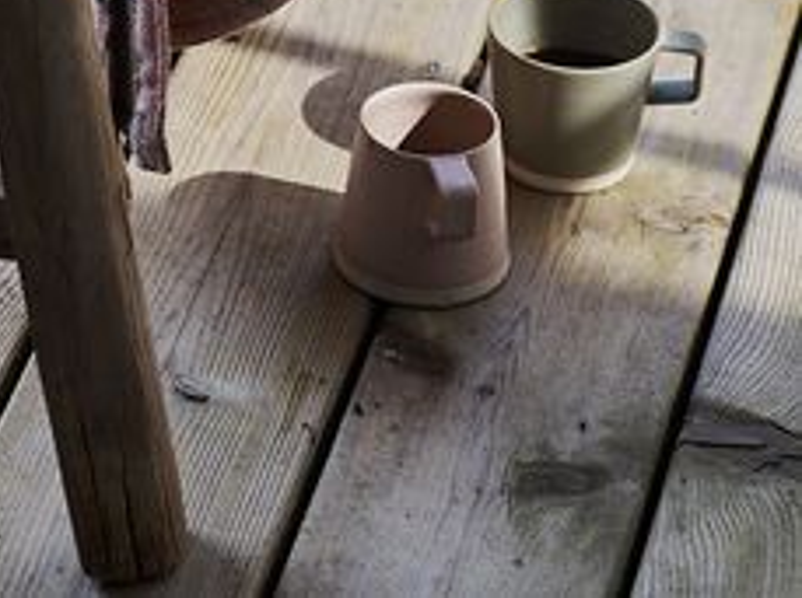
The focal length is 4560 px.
Which has more distance from the camera: the stool foot at (x=54, y=134) or the surface at (x=379, y=19)?
A. the stool foot at (x=54, y=134)
B. the surface at (x=379, y=19)
Answer: B
How far off is the pink ceramic jug at (x=425, y=197) from whoever took this picture?
A. 3.8 meters
B. 2.1 meters
C. 0.6 meters
D. 1.2 meters
Answer: B
Report the depth value at the ceramic mug at (x=579, y=82).
A. 1.1 meters
B. 2.1 meters
C. 1.5 meters
Answer: B
Camera distance of the surface at (x=246, y=326)?
A. 3.3 meters
B. 2.1 meters
Answer: B
What is the distance between the camera and the surface at (x=604, y=26)?
A. 2.2 meters
B. 0.9 meters
C. 1.4 meters
Answer: A
From where this photo was taken, how far away is the surface at (x=176, y=326)?
A. 3.8 meters
B. 2.1 meters
Answer: B
